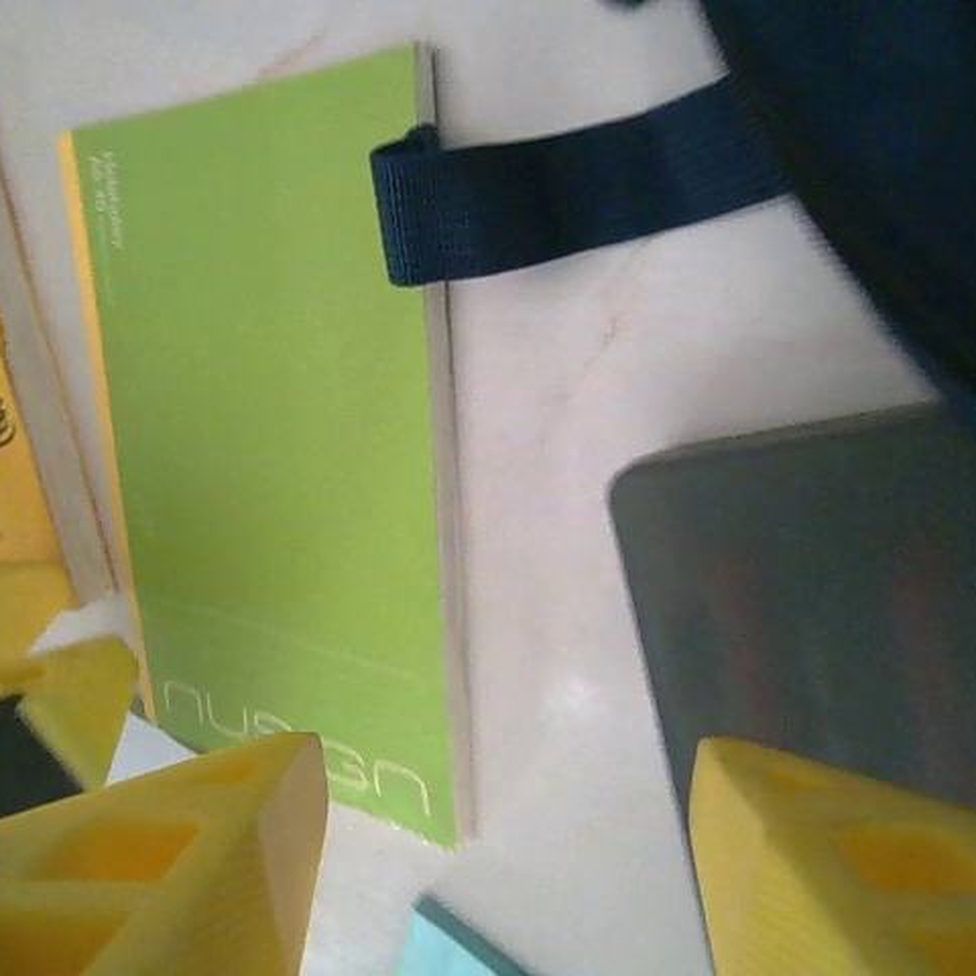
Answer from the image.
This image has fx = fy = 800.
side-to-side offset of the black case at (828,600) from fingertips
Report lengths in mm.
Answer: right: 57
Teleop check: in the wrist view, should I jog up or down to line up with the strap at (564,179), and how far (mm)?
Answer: up: 55
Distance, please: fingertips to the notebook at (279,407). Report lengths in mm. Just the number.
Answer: 166
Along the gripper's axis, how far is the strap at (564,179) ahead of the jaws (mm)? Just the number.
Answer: 107
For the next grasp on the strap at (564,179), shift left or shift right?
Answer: right
